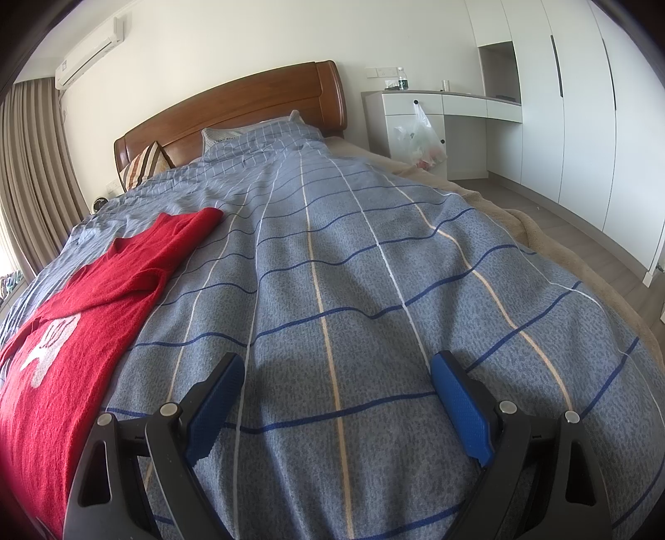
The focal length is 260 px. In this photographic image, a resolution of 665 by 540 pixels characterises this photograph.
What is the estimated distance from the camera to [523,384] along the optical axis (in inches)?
3.20

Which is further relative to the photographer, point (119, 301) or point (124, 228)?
point (124, 228)

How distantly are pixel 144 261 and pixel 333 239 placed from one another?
0.228 m

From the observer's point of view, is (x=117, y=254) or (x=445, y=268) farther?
(x=117, y=254)

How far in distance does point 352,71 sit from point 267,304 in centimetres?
196.5

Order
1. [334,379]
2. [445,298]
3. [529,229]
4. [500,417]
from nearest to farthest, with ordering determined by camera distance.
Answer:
[500,417] < [334,379] < [445,298] < [529,229]

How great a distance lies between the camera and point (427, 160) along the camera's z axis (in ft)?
4.442

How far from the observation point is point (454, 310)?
4.84 inches

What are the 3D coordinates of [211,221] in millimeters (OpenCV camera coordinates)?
(-150, -77, 277)

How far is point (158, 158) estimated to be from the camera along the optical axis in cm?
132.2

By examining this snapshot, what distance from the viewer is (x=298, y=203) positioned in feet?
0.861

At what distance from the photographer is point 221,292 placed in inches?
6.60

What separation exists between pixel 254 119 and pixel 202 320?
1.687m

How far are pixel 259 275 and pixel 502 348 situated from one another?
161mm

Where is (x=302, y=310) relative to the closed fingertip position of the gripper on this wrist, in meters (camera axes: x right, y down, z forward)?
(-0.019, -0.022, 0.011)

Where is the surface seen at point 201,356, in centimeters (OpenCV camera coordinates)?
(-7.4, 4.0, 12.4)

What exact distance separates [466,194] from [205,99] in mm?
1798

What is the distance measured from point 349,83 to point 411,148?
740 mm

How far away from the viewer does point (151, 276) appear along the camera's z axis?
189 mm

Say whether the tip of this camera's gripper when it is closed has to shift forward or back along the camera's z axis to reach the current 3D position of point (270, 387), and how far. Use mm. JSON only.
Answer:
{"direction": "back", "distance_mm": 21}

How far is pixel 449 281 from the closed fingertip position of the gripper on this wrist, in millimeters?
74

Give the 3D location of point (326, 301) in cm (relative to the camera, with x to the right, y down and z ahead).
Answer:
(-0.5, 0.9, 14.1)

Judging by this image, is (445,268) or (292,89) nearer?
(445,268)

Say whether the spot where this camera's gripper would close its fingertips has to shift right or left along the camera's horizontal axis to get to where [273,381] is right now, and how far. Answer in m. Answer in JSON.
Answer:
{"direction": "left", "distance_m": 0.030}

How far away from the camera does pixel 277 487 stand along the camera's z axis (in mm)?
72

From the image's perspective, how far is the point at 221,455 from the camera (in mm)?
81

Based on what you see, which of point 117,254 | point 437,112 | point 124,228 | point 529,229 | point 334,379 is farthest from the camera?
point 437,112
